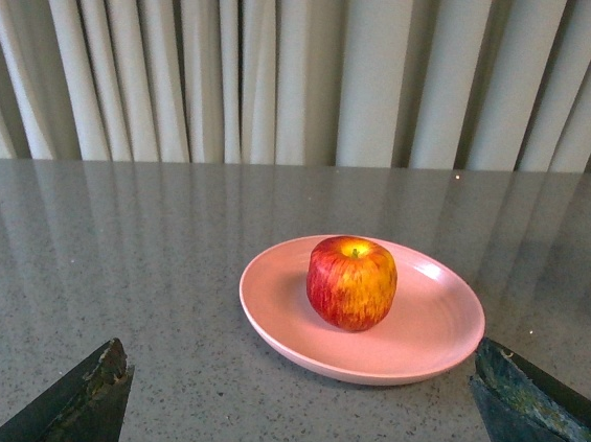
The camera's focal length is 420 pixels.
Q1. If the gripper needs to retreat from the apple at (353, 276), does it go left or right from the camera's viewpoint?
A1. Left.

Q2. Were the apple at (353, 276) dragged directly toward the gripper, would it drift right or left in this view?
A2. Left.

